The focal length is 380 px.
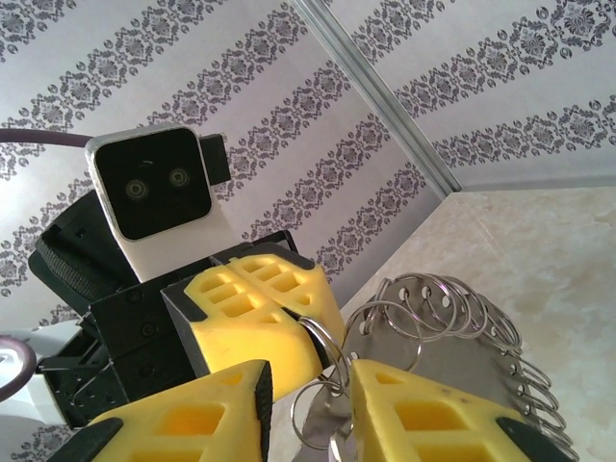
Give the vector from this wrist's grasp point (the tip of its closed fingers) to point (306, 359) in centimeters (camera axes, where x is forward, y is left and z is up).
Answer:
(1.3, 0.1, 0.0)

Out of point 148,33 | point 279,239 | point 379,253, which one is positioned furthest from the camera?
point 379,253

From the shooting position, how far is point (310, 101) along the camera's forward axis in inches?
29.67

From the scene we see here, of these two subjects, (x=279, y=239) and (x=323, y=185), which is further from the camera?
(x=323, y=185)

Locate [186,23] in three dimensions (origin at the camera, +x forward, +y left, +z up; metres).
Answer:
(0.678, 0.220, 0.382)

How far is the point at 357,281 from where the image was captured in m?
0.80

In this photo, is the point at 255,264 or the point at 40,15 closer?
the point at 255,264

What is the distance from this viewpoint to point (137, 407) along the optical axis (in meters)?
0.07

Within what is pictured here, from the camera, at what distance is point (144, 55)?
26.12 inches

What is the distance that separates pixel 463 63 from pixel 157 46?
520 mm

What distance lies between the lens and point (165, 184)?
0.528 ft

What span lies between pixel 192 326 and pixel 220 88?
67.5cm

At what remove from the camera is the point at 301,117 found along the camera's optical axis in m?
0.75

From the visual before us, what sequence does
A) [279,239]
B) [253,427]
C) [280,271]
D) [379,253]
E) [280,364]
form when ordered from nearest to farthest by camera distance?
1. [253,427]
2. [280,364]
3. [280,271]
4. [279,239]
5. [379,253]

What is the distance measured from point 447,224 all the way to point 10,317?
2.596 feet

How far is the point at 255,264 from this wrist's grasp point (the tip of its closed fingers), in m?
0.07

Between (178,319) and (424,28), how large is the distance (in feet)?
2.02

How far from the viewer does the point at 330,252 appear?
79.3 cm

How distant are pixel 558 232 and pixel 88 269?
53.0 cm

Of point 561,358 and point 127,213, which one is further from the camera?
point 561,358

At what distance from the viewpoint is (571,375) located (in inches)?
13.43

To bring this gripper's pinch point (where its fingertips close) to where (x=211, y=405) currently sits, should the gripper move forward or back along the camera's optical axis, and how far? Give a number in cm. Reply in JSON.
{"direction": "back", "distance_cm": 2.3}

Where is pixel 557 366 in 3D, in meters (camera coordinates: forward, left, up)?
(0.356, -0.237, -0.125)

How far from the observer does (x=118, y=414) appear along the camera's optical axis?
65 mm

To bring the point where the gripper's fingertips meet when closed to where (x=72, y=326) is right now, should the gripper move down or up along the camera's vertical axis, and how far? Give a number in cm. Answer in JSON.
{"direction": "down", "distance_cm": 3.6}

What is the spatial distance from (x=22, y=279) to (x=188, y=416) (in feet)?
2.42

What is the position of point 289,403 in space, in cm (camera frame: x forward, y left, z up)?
(62.6, 3.1, -28.0)
